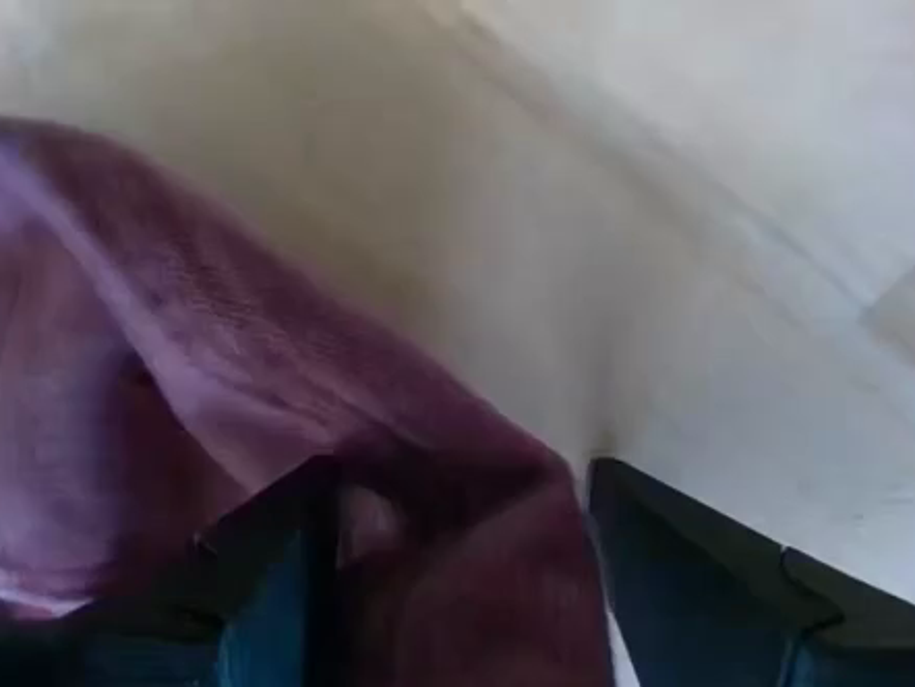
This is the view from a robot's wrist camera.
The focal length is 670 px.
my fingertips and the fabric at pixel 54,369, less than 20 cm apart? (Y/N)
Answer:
Y
